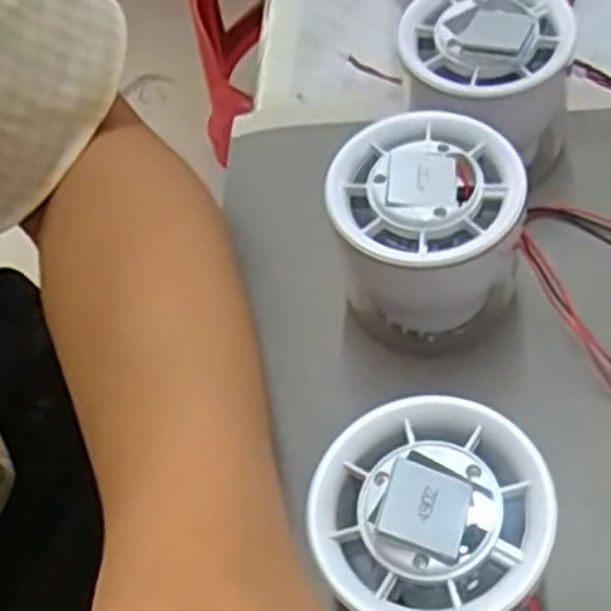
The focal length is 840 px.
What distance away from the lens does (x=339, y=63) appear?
1.186ft

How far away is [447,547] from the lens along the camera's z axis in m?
0.179

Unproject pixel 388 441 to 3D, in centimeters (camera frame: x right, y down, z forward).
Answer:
(2.1, 3.4, 20.3)

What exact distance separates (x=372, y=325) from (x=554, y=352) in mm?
61

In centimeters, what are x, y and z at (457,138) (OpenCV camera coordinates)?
(4.7, -5.0, 25.5)

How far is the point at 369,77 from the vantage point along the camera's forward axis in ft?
1.147

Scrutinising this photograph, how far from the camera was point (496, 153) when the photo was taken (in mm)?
248

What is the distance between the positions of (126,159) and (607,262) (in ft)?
0.552

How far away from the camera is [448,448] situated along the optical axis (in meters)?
0.195

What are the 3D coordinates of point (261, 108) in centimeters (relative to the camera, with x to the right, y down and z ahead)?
(-1.6, -8.0, 36.1)

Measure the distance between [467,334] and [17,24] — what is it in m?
0.167

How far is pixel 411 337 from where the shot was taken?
0.278 metres

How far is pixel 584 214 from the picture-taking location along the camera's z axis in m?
0.291

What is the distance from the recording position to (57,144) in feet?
0.951

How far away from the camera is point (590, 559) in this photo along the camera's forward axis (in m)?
0.228
